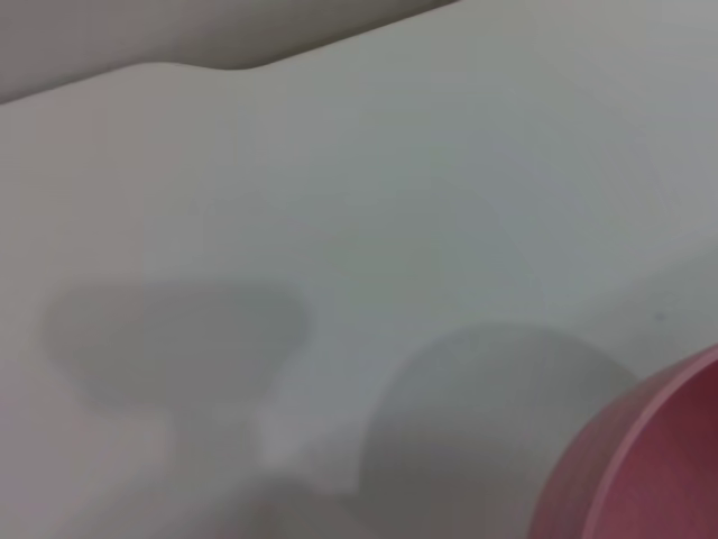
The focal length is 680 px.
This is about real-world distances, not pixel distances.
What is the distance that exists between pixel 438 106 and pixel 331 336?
0.455ft

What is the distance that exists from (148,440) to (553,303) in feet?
0.596

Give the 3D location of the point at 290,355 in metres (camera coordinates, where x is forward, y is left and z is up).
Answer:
(0.280, 0.025, -0.034)

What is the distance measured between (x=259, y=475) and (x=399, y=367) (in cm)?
7.1

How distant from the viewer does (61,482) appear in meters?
0.248

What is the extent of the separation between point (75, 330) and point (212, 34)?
16.7 cm

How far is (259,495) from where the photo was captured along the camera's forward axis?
0.838ft

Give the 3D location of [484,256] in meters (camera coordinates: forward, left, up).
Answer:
(0.315, -0.061, 0.007)

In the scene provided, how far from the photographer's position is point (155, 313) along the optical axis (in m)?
0.279

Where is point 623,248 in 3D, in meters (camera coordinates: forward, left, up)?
(0.329, -0.130, 0.011)

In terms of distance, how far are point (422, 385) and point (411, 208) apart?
8.5 centimetres

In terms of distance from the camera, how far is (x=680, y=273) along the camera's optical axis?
328 millimetres

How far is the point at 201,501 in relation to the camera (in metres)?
0.252

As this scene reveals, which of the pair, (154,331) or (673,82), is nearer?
(154,331)

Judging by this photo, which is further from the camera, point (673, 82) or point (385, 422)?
point (673, 82)

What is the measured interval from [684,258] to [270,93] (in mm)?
216

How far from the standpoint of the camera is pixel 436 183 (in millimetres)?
328

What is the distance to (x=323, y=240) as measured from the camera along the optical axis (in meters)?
0.306

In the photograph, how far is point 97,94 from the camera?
321 millimetres

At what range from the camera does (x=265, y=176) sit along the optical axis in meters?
0.316
